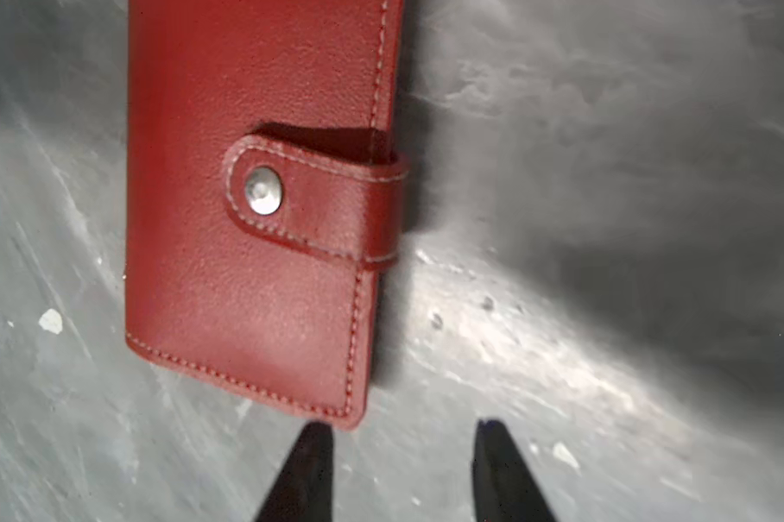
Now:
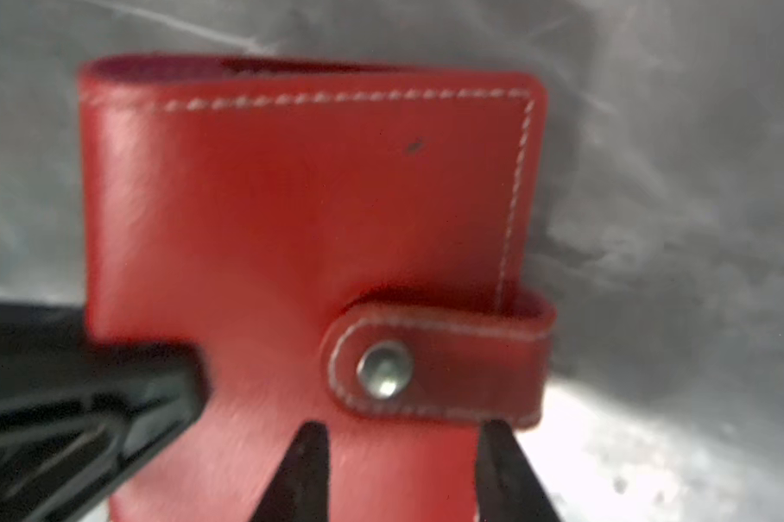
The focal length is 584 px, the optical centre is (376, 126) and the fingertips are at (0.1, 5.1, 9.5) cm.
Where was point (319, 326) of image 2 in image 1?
[224, 146]
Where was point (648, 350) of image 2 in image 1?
[503, 173]
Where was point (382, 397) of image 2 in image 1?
[262, 215]
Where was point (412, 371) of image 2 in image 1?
[281, 195]
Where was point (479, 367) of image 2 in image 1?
[334, 201]
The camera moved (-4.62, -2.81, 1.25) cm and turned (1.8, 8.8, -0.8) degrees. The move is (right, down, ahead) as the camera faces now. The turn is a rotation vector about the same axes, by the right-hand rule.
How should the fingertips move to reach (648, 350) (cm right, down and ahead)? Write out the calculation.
Same point in image 1: (503, 173)
Lens distortion: small
Corrected for the turn = (503, 173) rotated by (-1.8, -8.8, 0.8) degrees = (411, 191)
Parallax in x = 411 - 648 = -237 px
Pixels from centre = 411 - 376 = 35 px
Depth = (focal length · move right - pixels from centre · move ahead) / parallax = (584 · (-4.62) - 35 · 1.25) / (-237) = (-2698.08 - 43.75) / (-237) = -2741.83 / (-237) = 11.6 cm
Right of the camera ≈ 5.4 cm
Down from the camera ≈ 4.2 cm
From the fingertips = (right, down, depth) - fingertips = (5.4, 4.2, 11.6) - (0.1, 5.1, 9.5) = (5.3, -0.9, 2.1) cm
Would the fingertips close on that exact spot? no
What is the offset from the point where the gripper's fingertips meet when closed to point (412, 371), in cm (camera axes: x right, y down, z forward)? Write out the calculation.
Same point in image 1: (281, 195)
Lens distortion: small
Corrected for the turn = (281, 195) rotated by (-1.8, -8.8, 0.8) degrees = (184, 215)
Parallax in x = 184 - 412 = -228 px
Pixels from centre = 184 - 376 = -192 px
Depth = (focal length · move right - pixels from centre · move ahead) / parallax = (584 · (-4.62) - (-192) · 1.25) / (-228) = (-2698.08 - (-240)) / (-228) = -2458.08 / (-228) = 10.8 cm
Right of the camera ≈ 0.7 cm
Down from the camera ≈ 4.2 cm
From the fingertips = (right, down, depth) - fingertips = (0.7, 4.2, 10.8) - (0.1, 5.1, 9.5) = (0.6, -0.9, 1.3) cm
Would the fingertips close on that exact spot? no
